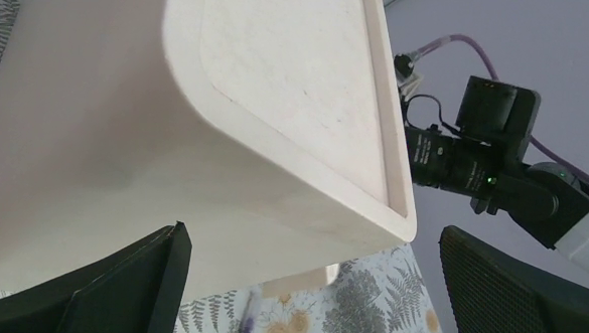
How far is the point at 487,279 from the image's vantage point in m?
0.102

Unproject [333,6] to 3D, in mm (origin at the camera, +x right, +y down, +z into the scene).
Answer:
(28, -111, 302)

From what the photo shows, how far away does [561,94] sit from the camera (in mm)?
655

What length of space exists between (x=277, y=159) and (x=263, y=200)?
3.3cm

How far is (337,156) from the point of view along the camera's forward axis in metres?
0.240

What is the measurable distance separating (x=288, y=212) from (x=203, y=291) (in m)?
0.170

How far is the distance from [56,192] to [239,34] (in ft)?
0.358

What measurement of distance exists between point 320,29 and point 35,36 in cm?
18.2

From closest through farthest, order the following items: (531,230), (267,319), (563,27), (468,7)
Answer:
(531,230) → (267,319) → (563,27) → (468,7)

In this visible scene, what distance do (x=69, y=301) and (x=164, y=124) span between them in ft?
0.262

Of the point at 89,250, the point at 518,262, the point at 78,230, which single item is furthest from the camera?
the point at 89,250

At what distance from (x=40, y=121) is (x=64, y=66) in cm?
2.8

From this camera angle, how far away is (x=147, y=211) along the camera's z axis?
207mm

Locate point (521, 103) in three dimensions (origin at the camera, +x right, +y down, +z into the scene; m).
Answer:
(0.211, -0.059, 0.392)

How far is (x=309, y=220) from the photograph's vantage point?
21.3 cm

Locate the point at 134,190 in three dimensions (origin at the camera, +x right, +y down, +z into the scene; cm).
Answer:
(-6.8, 1.0, 18.9)

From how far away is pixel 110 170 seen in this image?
17.6 cm

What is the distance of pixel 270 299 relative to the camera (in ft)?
1.598

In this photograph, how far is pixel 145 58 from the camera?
146 millimetres

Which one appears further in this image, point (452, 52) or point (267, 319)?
point (452, 52)

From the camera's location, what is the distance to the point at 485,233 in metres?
0.748

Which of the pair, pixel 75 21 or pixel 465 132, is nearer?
pixel 75 21
